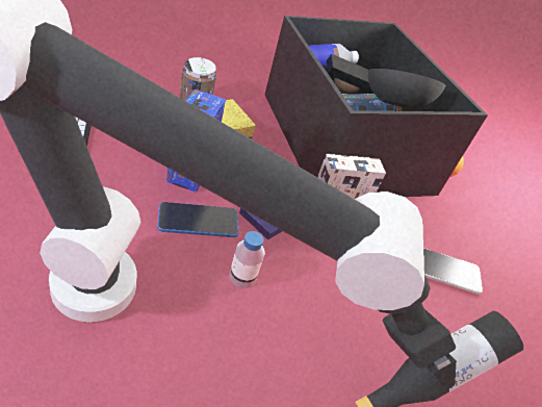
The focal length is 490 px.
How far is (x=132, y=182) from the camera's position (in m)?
0.954

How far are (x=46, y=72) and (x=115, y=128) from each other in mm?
90

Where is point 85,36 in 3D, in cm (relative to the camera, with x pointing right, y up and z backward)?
(-51.9, 46.7, -132.0)

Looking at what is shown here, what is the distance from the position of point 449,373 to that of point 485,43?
1.591 m

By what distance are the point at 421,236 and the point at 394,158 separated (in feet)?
1.340

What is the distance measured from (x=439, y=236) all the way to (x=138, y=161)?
63.7 centimetres

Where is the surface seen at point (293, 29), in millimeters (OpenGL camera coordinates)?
(51, 393, -1105)

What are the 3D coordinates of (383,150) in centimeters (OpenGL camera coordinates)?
(21.8, 10.5, -98.6)

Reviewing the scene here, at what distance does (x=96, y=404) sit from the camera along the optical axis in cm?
64.6

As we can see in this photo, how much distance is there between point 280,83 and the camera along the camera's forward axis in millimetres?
1193

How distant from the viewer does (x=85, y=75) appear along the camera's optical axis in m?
0.491

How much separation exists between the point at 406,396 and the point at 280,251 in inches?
12.85

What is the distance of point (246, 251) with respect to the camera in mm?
787

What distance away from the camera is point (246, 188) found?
21.67 inches

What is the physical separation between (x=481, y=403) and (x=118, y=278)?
1.913ft

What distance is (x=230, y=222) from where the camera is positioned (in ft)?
3.043

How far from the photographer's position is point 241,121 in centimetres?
111.7

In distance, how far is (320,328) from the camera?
81.7cm
